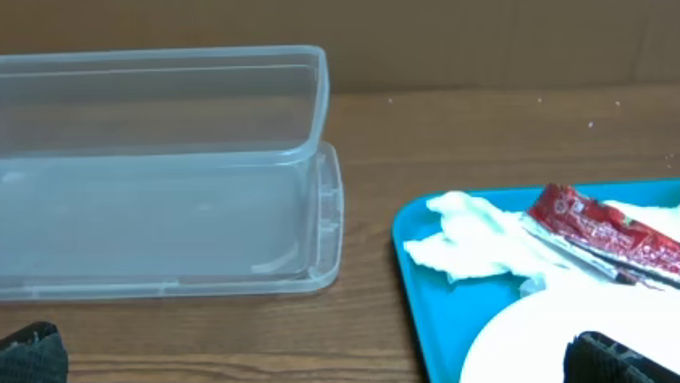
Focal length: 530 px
Query: Okay, the spot at pixel x=42, y=366 versus the spot at pixel x=365, y=254: which one's closer to the camera?
Result: the spot at pixel x=42, y=366
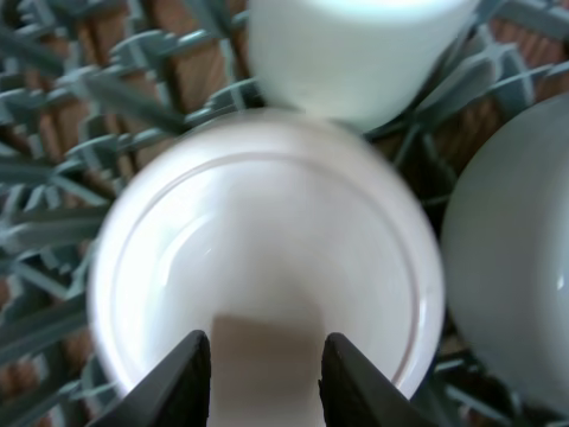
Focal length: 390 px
Query: Okay, the spot at pixel x=55, y=29 versus the spot at pixel x=279, y=221: which one's closer to the camera?
Result: the spot at pixel x=279, y=221
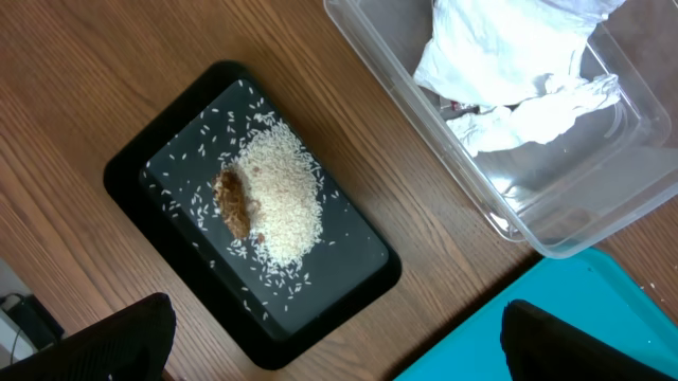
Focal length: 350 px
Query: Okay, the spot at pixel x=558, y=308 versus the spot at pixel x=596, y=82: which one's closer to the camera?
Result: the spot at pixel x=596, y=82
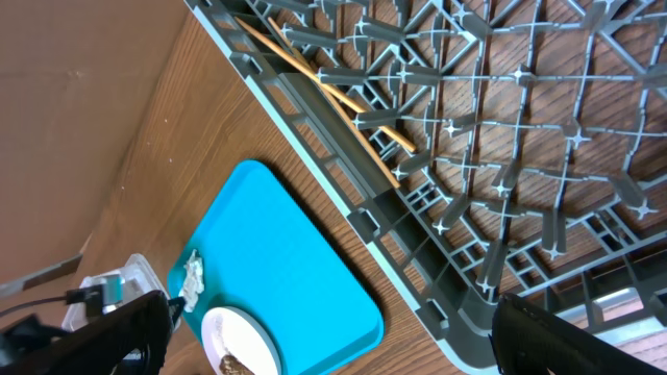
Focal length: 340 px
Query: Okay, the spot at pixel x=257, y=149 versus the spot at pixel x=383, y=223: which one's closer to the camera?
Result: the spot at pixel x=383, y=223
